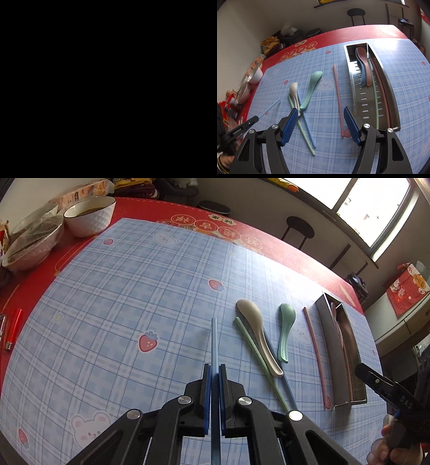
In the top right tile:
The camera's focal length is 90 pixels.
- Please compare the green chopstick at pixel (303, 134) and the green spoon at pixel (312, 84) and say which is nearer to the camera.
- Should be the green chopstick.
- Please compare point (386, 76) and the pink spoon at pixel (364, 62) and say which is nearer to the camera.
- Should be point (386, 76).
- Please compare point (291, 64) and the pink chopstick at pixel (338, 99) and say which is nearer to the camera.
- Should be the pink chopstick at pixel (338, 99).
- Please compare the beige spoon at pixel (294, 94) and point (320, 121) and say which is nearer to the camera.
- Should be point (320, 121).
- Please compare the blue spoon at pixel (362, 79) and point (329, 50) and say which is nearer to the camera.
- Should be the blue spoon at pixel (362, 79).
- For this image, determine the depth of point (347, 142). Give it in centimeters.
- Somewhere near 15.7 cm.
